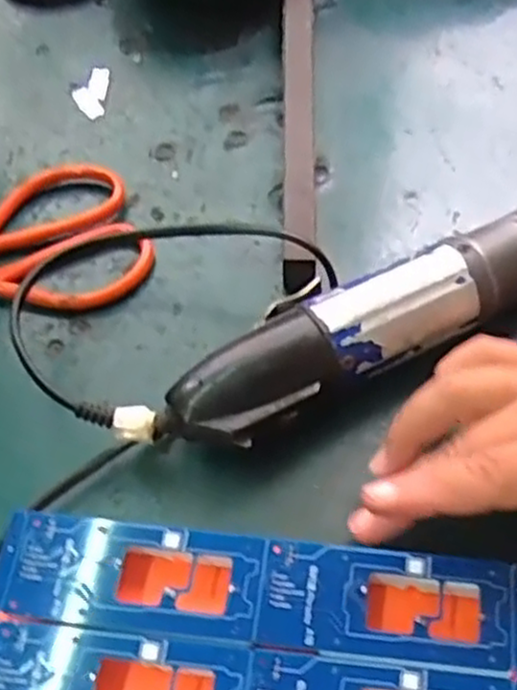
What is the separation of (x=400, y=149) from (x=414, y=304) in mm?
133

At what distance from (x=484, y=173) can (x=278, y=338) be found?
0.168 metres

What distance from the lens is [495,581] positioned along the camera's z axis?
250mm

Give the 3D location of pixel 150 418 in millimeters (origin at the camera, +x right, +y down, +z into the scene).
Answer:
(-42, 30, 288)

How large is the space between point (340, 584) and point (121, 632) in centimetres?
8.0

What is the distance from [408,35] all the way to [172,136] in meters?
0.151

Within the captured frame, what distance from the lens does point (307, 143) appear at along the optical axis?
37.4 cm

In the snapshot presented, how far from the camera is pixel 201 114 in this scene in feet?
1.371

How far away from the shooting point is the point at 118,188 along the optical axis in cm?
38.3

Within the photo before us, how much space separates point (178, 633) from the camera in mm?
245

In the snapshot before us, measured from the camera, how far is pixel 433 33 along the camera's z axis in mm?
446

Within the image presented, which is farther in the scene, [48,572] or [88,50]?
[88,50]

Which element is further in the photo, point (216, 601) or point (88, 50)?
point (88, 50)

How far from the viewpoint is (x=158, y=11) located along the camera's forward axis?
45.5 centimetres

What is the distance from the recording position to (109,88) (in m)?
0.428

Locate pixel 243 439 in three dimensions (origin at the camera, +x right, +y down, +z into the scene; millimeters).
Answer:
(-6, 38, 283)

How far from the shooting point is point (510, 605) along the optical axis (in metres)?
0.245

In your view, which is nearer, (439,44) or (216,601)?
(216,601)

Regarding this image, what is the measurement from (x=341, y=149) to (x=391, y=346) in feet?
0.463

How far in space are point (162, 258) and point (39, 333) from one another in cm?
6.7

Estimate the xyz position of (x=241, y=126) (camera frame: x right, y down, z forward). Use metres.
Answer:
(-0.008, -0.111, 0.411)
